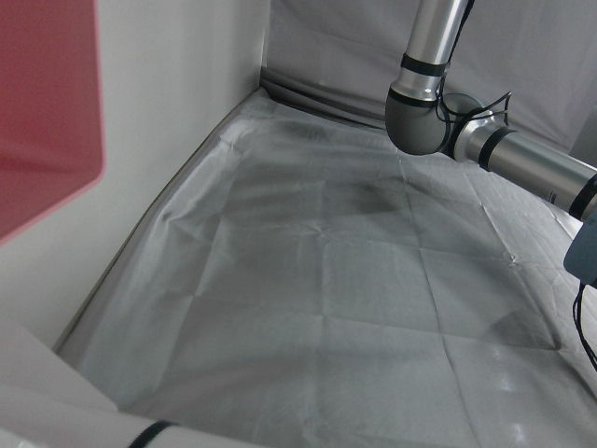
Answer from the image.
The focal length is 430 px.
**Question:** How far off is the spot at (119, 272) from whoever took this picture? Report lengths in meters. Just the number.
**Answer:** 0.697

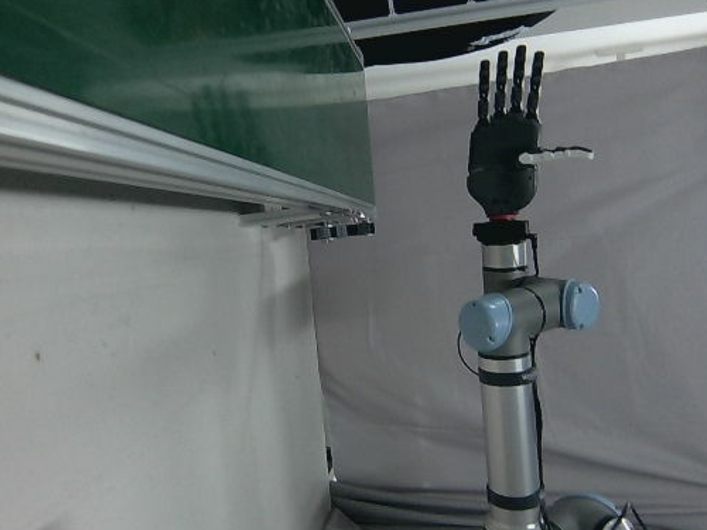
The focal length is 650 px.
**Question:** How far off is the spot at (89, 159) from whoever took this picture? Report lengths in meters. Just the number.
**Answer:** 0.348

